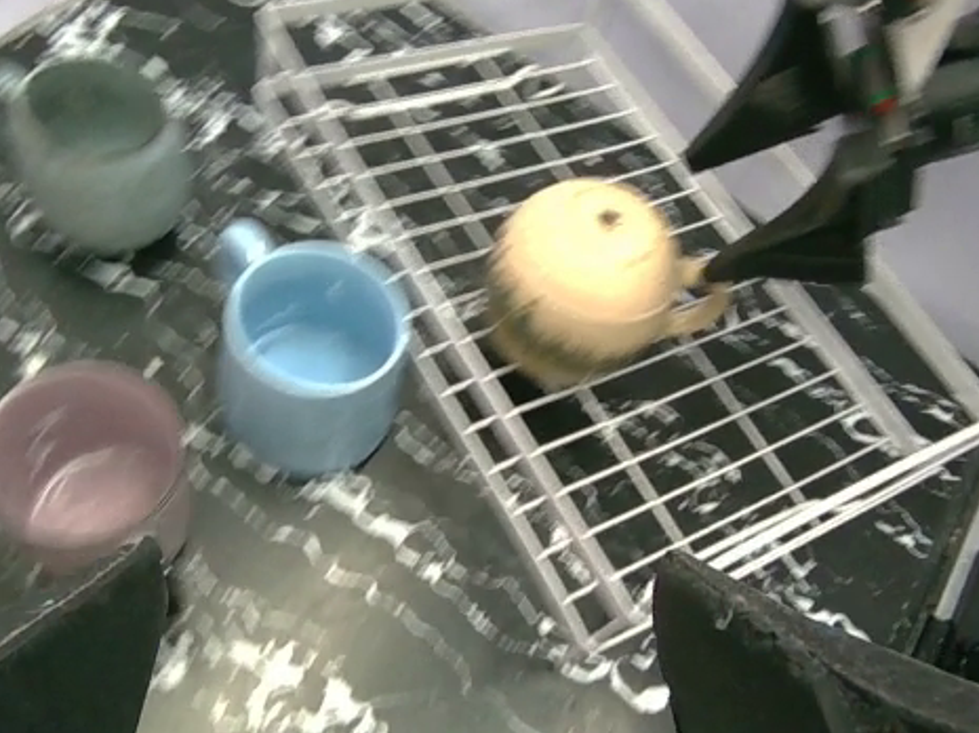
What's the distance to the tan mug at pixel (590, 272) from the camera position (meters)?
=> 0.405 m
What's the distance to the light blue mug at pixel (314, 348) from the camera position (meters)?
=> 0.494 m
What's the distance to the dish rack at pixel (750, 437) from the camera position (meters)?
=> 0.542 m
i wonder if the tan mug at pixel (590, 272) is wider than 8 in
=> no
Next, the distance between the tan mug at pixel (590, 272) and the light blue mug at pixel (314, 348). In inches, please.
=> 6.8 in
